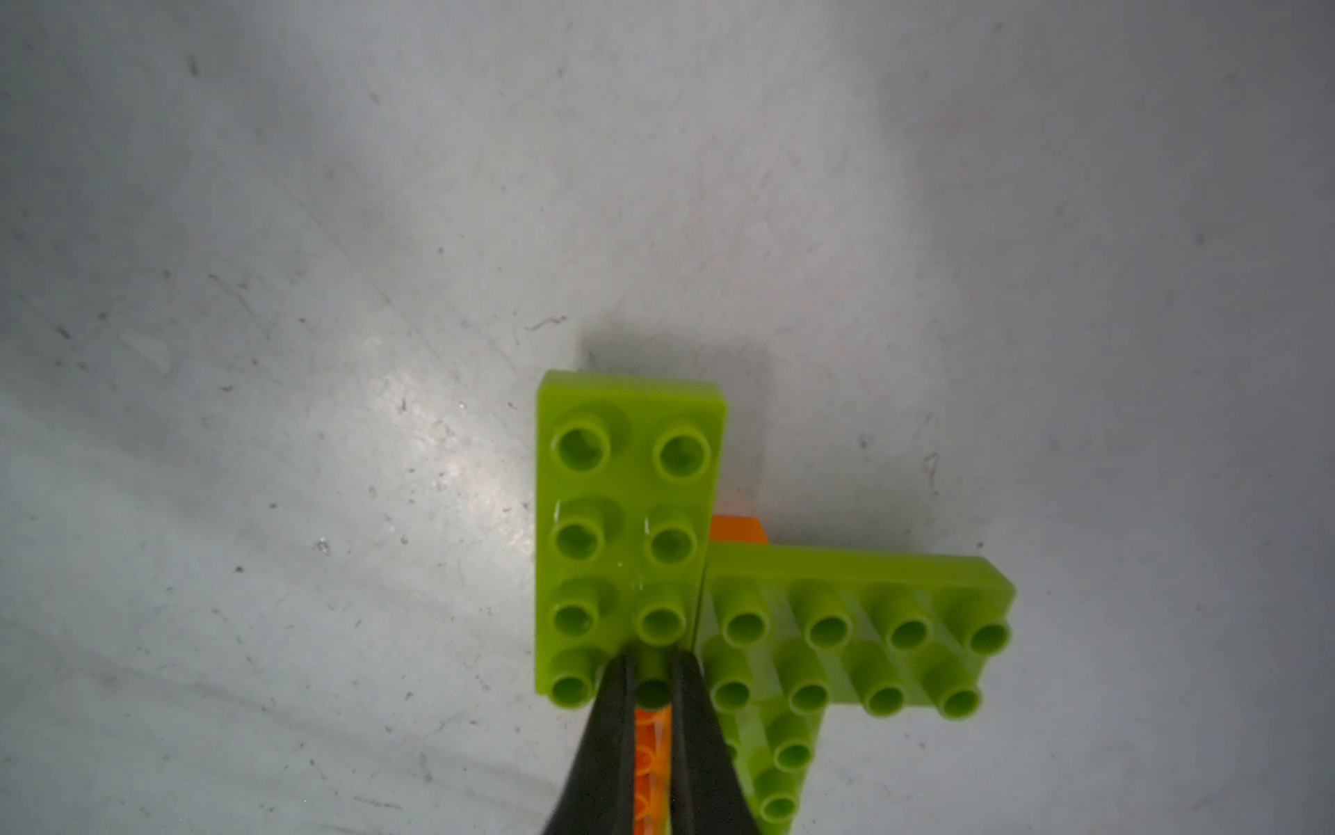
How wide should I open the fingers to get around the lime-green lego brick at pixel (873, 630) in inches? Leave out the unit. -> 1.2
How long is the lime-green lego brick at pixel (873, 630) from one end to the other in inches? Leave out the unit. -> 2.5
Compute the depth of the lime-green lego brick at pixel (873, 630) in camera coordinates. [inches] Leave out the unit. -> 3.8
